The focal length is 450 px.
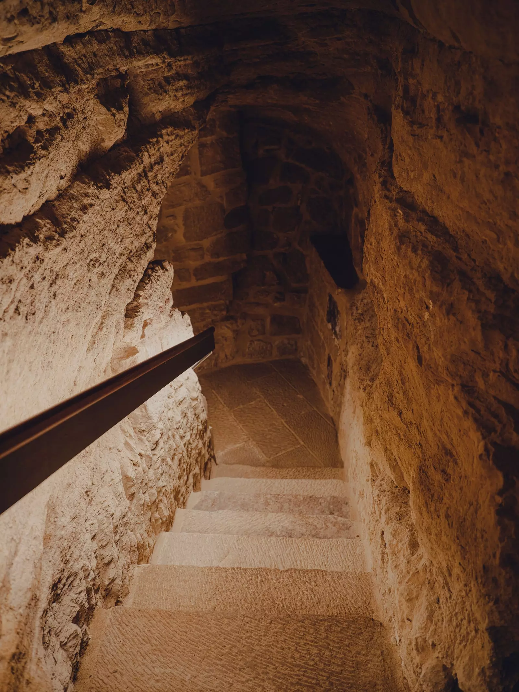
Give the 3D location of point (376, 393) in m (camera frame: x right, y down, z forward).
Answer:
(0.46, 0.19, 1.78)

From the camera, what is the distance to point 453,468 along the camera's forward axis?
1087mm

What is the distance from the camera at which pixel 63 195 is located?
1.20 metres

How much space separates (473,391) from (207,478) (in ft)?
7.38

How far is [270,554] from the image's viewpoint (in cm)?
193

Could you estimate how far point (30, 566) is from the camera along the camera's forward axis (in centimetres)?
116

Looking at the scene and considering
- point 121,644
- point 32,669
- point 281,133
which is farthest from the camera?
point 281,133

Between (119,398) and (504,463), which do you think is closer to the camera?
(504,463)

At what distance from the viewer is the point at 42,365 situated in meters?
1.24

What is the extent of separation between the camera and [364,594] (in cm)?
167

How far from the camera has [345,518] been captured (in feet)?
7.68

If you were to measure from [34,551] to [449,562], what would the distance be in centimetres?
104

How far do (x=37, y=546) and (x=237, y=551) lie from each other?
979 mm

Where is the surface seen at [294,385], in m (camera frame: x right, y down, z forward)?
(0.31, 0.35, 4.02)

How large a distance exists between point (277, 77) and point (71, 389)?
1726 millimetres

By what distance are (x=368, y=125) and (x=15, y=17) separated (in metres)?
1.58

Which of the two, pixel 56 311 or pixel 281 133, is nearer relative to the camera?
pixel 56 311

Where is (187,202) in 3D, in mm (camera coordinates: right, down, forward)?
(-568, -1122, 3541)

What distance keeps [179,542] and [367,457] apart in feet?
3.15

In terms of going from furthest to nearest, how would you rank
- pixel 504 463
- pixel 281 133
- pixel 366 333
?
1. pixel 281 133
2. pixel 366 333
3. pixel 504 463

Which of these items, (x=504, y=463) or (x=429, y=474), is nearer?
(x=504, y=463)

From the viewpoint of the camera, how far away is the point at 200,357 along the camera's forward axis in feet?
7.32

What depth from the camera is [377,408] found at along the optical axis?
1755 millimetres
